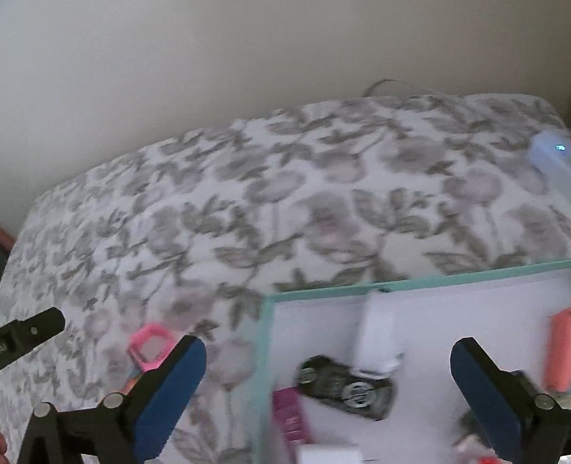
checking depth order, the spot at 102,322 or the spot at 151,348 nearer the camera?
the spot at 151,348
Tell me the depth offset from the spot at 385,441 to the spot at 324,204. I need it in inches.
5.1 in
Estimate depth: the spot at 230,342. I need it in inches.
9.9 in
